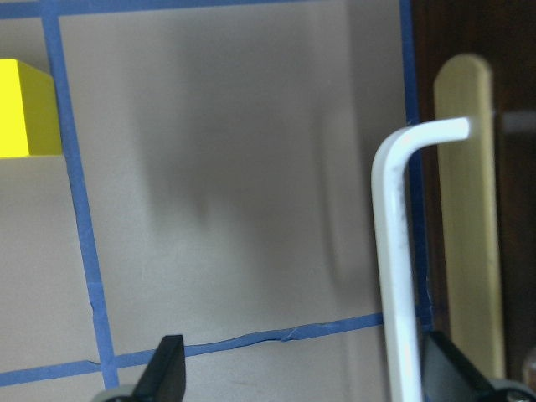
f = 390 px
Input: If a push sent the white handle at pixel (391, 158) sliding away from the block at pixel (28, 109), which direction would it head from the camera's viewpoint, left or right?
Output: Right
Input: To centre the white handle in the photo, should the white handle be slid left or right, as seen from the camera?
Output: Left
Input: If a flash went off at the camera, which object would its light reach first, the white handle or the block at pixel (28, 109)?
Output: The white handle
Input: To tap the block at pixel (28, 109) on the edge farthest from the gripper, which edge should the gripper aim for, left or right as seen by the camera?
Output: Left
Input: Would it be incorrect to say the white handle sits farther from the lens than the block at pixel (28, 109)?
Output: Yes
